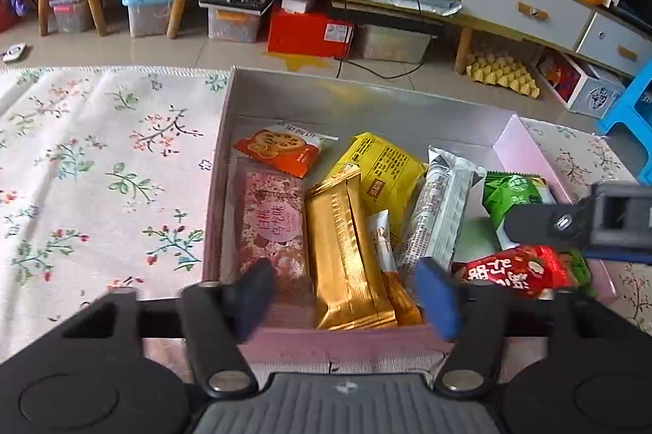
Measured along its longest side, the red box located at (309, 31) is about 228 millimeters.
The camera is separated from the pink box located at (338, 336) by 156 millimeters.
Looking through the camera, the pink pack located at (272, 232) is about 202 millimeters away.
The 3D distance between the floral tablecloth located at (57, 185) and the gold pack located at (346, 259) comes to 196 millimeters.
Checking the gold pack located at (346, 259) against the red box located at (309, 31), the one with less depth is the gold pack.
